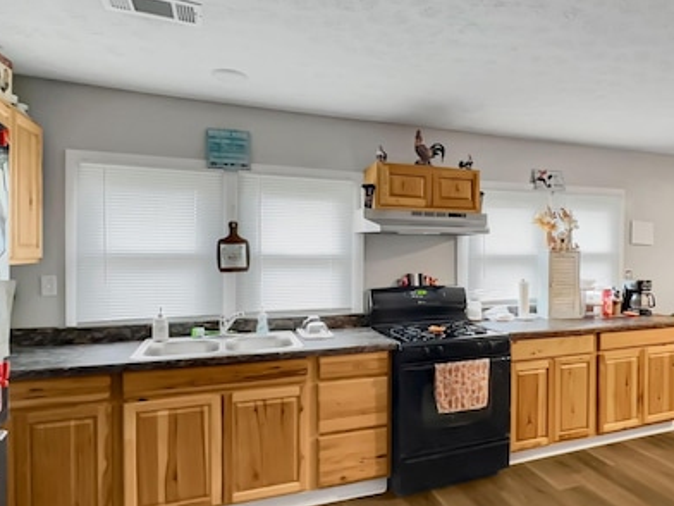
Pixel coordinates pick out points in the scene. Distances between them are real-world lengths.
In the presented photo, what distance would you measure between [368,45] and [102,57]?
134 cm

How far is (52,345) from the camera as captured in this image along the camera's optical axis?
9.24 ft

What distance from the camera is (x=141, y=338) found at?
292 cm

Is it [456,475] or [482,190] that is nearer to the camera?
[456,475]

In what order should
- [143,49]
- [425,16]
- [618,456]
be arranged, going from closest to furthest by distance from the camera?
[425,16]
[143,49]
[618,456]

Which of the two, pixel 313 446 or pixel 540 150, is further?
pixel 540 150

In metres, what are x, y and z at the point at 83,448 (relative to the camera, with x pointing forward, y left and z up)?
(2.31, 1.14, -0.91)

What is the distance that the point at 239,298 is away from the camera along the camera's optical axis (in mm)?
3099

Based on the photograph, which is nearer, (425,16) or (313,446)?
(425,16)

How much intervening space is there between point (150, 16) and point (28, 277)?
1.68 metres

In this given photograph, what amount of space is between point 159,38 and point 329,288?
1750mm

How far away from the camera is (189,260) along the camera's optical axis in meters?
3.04

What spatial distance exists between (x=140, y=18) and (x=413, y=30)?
1.11 m

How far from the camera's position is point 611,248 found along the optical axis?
12.3 ft

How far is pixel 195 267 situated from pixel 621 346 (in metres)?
3.04

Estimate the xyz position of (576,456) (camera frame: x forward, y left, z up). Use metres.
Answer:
(2.86, -1.68, -1.43)

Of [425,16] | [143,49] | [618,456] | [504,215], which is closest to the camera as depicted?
[425,16]

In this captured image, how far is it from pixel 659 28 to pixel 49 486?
334 centimetres

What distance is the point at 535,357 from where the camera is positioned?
2.84m

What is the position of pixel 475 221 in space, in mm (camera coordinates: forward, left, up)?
(2924, -956, 215)

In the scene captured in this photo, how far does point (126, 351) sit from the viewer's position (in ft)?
8.53

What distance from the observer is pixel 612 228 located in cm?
373

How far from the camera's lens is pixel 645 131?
10.2 ft
